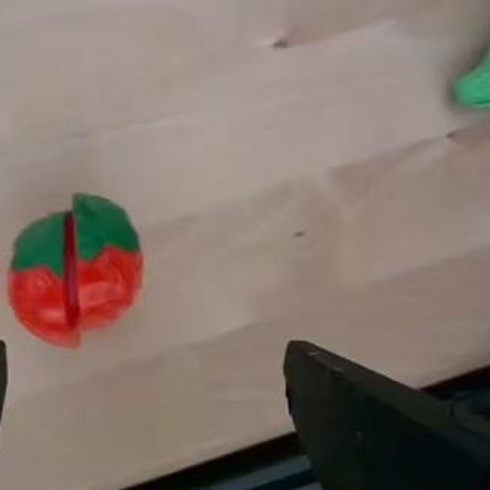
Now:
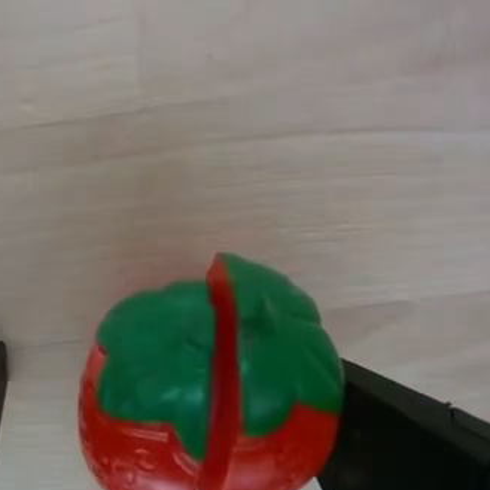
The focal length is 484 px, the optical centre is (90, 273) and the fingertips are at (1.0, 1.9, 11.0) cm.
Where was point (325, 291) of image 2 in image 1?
[143, 212]
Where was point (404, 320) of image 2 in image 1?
[196, 224]
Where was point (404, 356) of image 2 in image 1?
[201, 246]
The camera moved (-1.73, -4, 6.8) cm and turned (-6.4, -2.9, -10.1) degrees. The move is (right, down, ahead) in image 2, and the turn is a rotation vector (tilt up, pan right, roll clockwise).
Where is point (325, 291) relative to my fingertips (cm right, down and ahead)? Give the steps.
Match in image 1: (143, 212)
Lens distortion: small
Corrected for the turn = (143, 212) rotated by (6.4, 2.9, 10.1) degrees = (184, 168)
Shift in x = 184 - 325 = -141 px
Pixels from centre = 184 - 90 = 94 px
Depth = (focal length * move right - pixels from centre * move ahead) / shift = (484 * (-1.73) - 94 * 6.8) / (-141) = (-837.32 - 639.2) / (-141) = -1476.52 / (-141) = 10.5 cm
Right of the camera = (x - centre x) * depth / focal length = (325 - 90) * 10.5 / 484 = 5.1 cm
Down from the camera = (y - centre y) * depth / focal length = (291 - 273) * 10.5 / 484 = 0.4 cm
From the fingertips = (right, down, depth) - fingertips = (5.1, 0.4, 10.5) - (1.0, 1.9, 11.0) = (4.1, -1.5, -0.5) cm
Between the fingers? maybe
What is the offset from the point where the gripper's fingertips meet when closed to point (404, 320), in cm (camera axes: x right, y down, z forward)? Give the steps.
Match in image 1: (196, 224)
Lens distortion: small
Corrected for the turn = (196, 224) rotated by (6.4, 2.9, 10.1) degrees = (236, 190)
Shift in x = 236 - 404 = -168 px
Pixels from centre = 236 - 90 = 146 px
Depth = (focal length * move right - pixels from centre * move ahead) / shift = (484 * (-1.73) - 146 * 6.8) / (-168) = (-837.32 - 992.8) / (-168) = -1830.12 / (-168) = 10.9 cm
Right of the camera = (x - centre x) * depth / focal length = (404 - 90) * 10.9 / 484 = 7.1 cm
Down from the camera = (y - centre y) * depth / focal length = (320 - 273) * 10.9 / 484 = 1.1 cm
From the fingertips = (right, down, depth) - fingertips = (7.1, 1.1, 10.9) - (1.0, 1.9, 11.0) = (6.1, -0.8, -0.1) cm
Between the fingers? no
